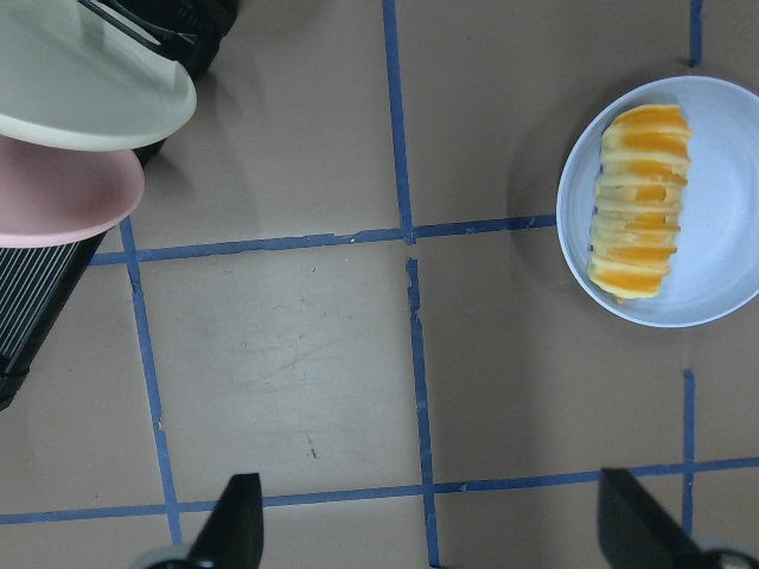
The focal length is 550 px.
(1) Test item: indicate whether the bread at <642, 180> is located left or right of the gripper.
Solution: Right.
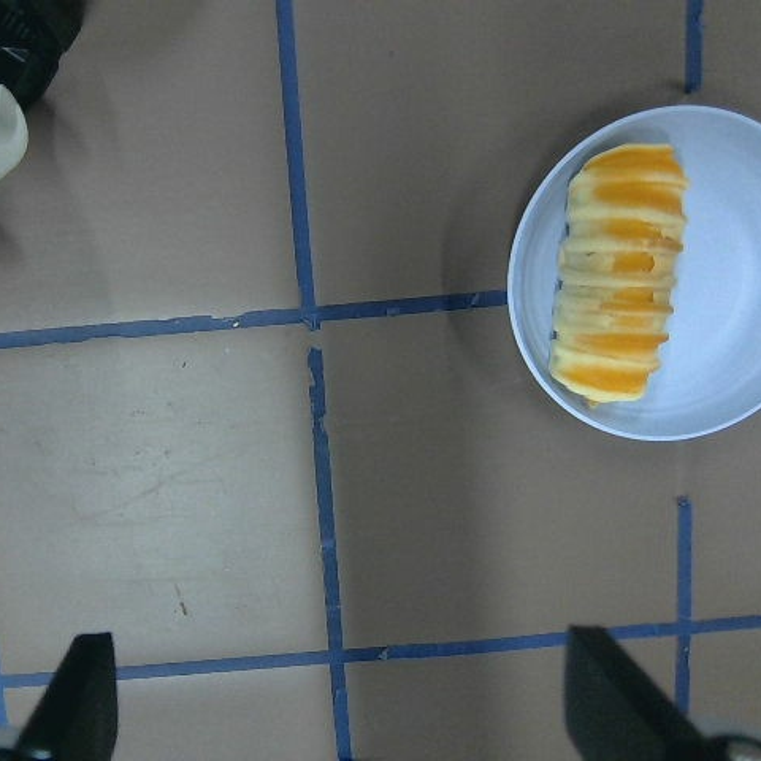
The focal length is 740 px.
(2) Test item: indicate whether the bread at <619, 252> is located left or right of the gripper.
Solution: Right.
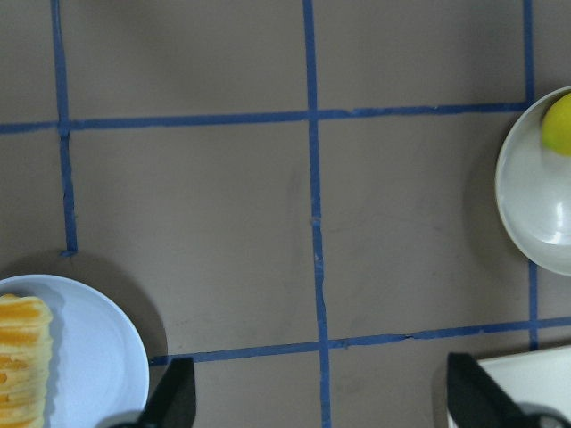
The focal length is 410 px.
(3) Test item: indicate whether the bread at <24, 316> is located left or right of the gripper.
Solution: Left.
